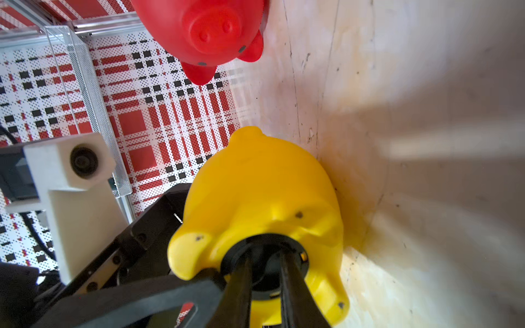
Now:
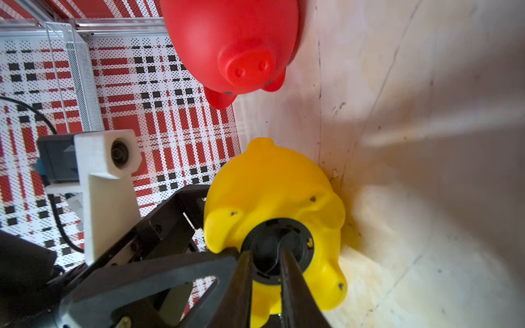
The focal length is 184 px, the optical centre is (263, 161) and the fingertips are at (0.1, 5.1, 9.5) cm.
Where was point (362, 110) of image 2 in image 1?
[323, 55]
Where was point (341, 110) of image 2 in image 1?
[308, 62]
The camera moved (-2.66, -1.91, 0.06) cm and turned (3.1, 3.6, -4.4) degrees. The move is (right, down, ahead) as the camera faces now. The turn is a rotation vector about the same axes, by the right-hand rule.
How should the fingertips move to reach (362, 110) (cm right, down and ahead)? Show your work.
In image 1: (323, 55)
Lens distortion: small
With the camera's turn undone = (323, 55) rotated by (-3.1, -3.6, 4.4) degrees = (316, 74)
Parallax in x = 316 - 362 = -46 px
Pixels from centre = 316 - 263 = 53 px
Depth = (focal length · move right - pixels from centre · move ahead) / parallax = (184 · (-2.66) - 53 · 0.06) / (-46) = (-489.44 - 3.18) / (-46) = -492.62 / (-46) = 10.7 cm
Right of the camera ≈ 5.8 cm
Down from the camera ≈ -2.7 cm
From the fingertips = (right, down, depth) - fingertips = (5.8, -2.7, 10.7) - (0.1, 5.1, 9.5) = (5.7, -7.8, 1.2) cm
Is that point where the fingertips would close? no
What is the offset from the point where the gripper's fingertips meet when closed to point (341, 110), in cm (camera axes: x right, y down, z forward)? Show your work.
In image 1: (308, 62)
Lens distortion: small
With the camera's turn undone = (308, 62) rotated by (-3.1, -3.6, 4.4) degrees = (302, 79)
Parallax in x = 302 - 341 = -39 px
Pixels from centre = 302 - 263 = 39 px
Depth = (focal length · move right - pixels from centre · move ahead) / parallax = (184 · (-2.66) - 39 · 0.06) / (-39) = (-489.44 - 2.34) / (-39) = -491.78 / (-39) = 12.6 cm
Right of the camera ≈ 5.3 cm
Down from the camera ≈ -3.2 cm
From the fingertips = (right, down, depth) - fingertips = (5.3, -3.2, 12.6) - (0.1, 5.1, 9.5) = (5.2, -8.3, 3.1) cm
Is that point where the fingertips would close? no
